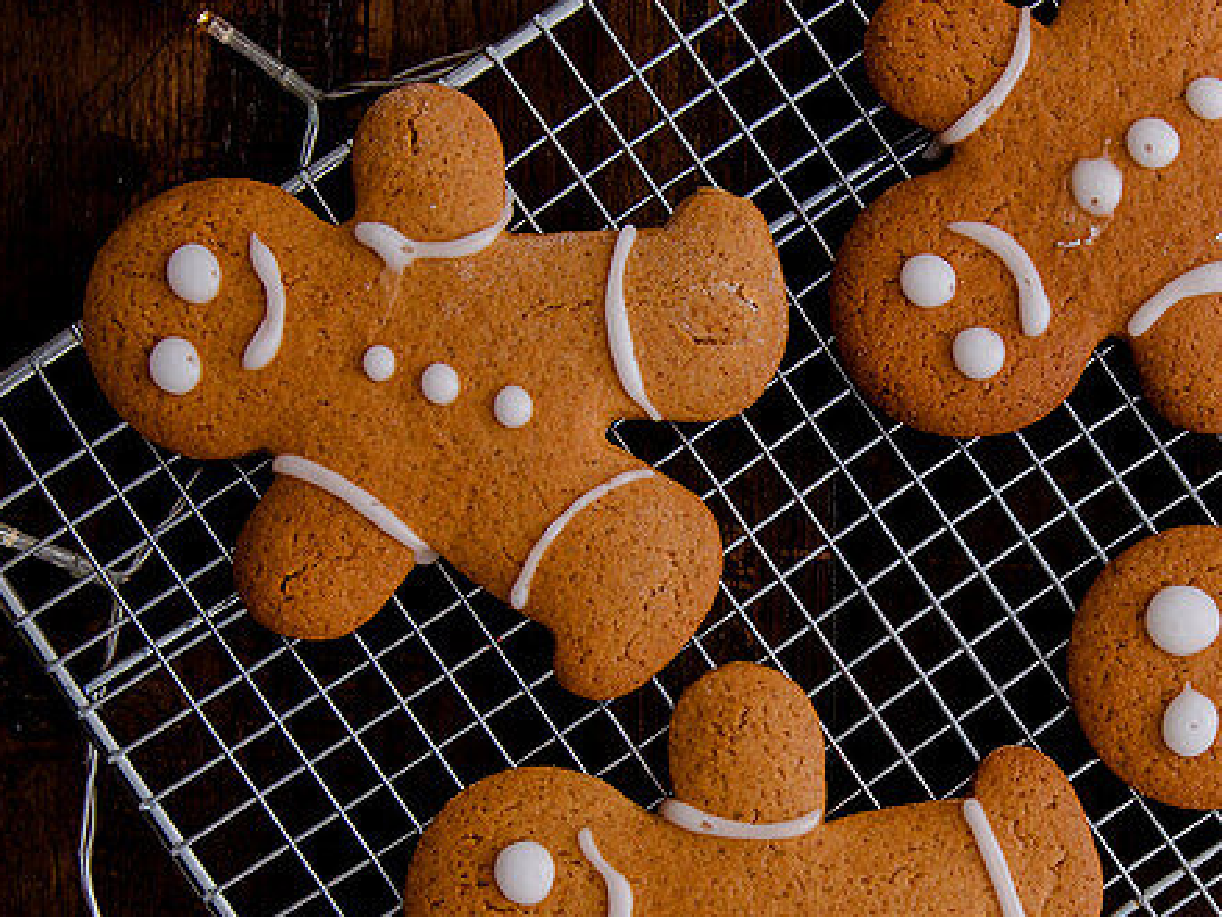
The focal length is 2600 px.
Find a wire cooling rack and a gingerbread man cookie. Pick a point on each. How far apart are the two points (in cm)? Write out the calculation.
Wire cooling rack: at (804, 596), depth ≈ 49.5 cm
Gingerbread man cookie: at (445, 387), depth ≈ 44.7 cm
Gap across the image ≈ 7.0 cm
Depth gap = 49.5 - 44.7 = 4.8 cm
Total distance = √(gap across the image² + depth gap²) = √(7.0² + 4.8²) = 8.5 cm
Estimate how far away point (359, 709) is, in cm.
48.8
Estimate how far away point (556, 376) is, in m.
0.45
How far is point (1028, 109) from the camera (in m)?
0.46
